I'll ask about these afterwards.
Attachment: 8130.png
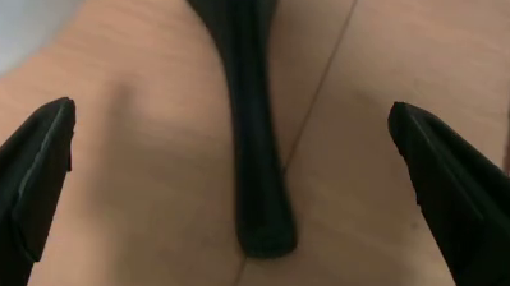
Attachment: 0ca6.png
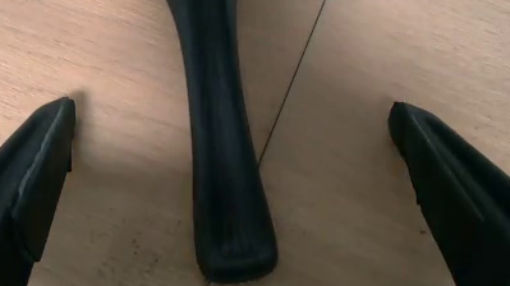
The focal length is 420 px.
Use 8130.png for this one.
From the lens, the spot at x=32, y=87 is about 18.3 cm away.
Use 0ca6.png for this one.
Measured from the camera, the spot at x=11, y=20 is 13.6 cm away.
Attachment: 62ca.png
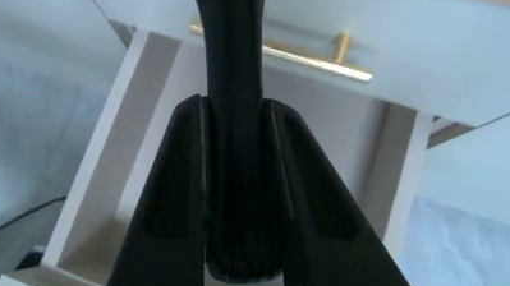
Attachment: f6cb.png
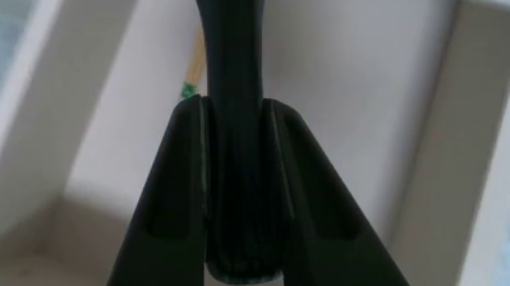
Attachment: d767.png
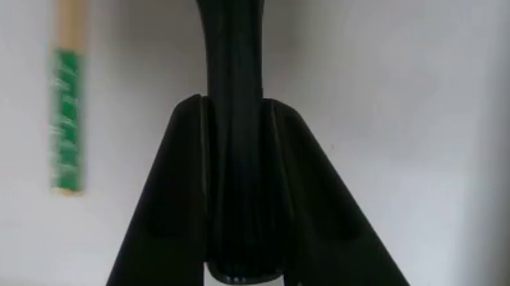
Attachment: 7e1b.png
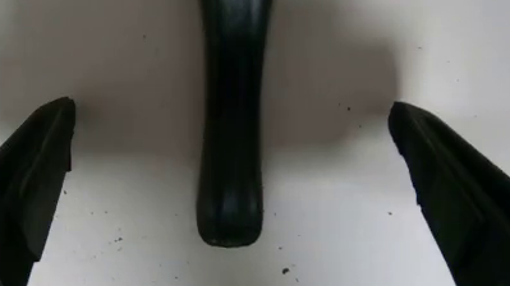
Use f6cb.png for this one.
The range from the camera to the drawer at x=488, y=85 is 31.4 cm.
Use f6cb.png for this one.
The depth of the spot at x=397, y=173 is 42.2 cm.
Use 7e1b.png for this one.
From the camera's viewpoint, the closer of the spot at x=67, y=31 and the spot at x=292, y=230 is the spot at x=67, y=31.
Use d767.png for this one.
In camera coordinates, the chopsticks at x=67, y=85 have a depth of 20.0 cm.
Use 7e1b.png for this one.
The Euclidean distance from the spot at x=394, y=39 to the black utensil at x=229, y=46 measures 5.5 cm.
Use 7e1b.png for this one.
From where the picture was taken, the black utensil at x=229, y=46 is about 12.1 cm away.
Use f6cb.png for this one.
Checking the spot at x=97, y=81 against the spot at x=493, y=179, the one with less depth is the spot at x=493, y=179.
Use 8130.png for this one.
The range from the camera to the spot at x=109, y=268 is 15.8 cm.
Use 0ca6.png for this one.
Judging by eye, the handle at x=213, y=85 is 12.6 cm from the camera.
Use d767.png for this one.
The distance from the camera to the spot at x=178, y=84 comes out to 20.3 cm.
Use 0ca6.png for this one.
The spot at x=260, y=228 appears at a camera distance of 12.0 cm.
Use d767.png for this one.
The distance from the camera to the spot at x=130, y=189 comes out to 21.0 cm.
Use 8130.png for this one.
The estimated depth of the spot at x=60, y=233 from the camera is 16.0 cm.
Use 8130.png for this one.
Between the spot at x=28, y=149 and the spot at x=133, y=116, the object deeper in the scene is the spot at x=133, y=116.
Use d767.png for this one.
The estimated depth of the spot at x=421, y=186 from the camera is 21.5 cm.
